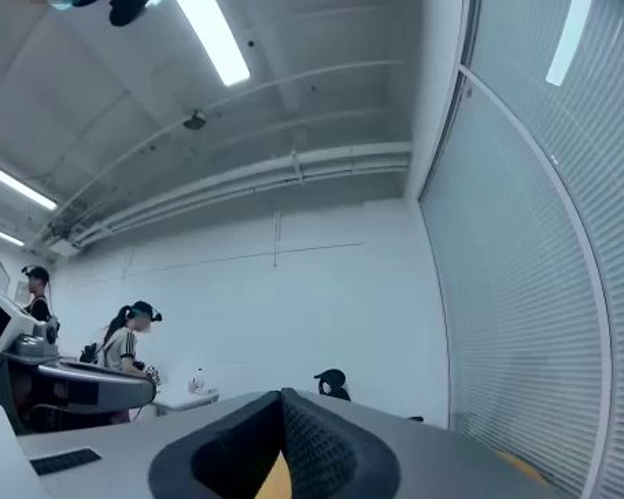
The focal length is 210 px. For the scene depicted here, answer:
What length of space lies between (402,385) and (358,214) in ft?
5.978

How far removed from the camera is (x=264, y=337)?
74.55 inches

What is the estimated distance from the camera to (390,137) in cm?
250.4

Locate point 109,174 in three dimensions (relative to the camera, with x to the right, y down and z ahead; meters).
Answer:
(-3.509, -1.523, 2.668)

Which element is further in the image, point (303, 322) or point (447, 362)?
point (303, 322)

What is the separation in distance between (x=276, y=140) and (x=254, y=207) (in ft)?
3.212

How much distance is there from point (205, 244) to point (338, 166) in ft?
6.234

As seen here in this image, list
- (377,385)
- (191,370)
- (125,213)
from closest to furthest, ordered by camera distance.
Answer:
(377,385) → (191,370) → (125,213)

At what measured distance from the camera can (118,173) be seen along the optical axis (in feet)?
8.908

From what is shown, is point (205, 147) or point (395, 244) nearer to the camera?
point (395, 244)

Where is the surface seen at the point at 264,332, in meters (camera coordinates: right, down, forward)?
(-0.471, 0.825, 1.919)

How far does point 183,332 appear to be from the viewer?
201.5 cm

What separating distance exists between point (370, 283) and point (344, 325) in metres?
0.490

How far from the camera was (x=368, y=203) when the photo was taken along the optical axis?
249.3cm

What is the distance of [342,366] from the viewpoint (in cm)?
169.0

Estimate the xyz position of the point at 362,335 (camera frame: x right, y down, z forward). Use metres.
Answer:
(0.483, 0.770, 1.797)

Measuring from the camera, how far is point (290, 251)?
2.320 m

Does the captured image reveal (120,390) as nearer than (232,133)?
Yes

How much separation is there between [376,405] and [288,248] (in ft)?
5.907

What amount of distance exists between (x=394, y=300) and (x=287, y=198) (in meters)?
1.780

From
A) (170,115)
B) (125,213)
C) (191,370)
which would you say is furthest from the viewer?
(125,213)

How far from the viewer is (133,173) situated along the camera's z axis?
278.8 cm

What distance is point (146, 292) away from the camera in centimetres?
235.5
